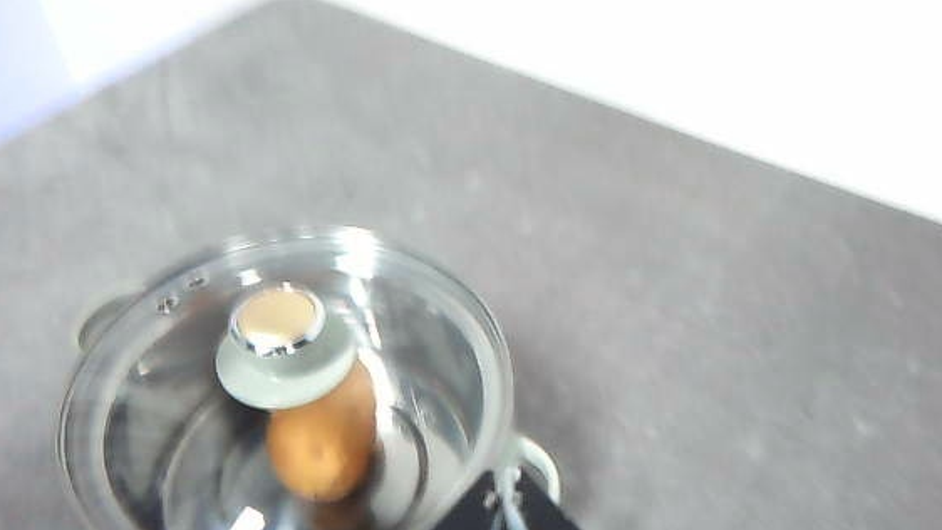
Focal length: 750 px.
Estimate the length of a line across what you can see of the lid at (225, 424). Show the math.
True size: about 23.7 cm
Edges: (59, 452), (510, 377)
Size in pixels = sqrt((510 - 59)^2 + (452 - 377)^2) = 457 px
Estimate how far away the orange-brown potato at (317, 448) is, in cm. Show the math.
True size: about 6.6 cm
Edges: (276, 474), (375, 414)
Size in pixels = sqrt((375 - 276)^2 + (474 - 414)^2) = 116 px
Depth = focal length * true size / size in pixels = 750 * 6.6 / 116 = 42.7 cm
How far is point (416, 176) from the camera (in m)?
0.751
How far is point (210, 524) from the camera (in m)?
0.471
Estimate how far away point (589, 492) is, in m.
0.527
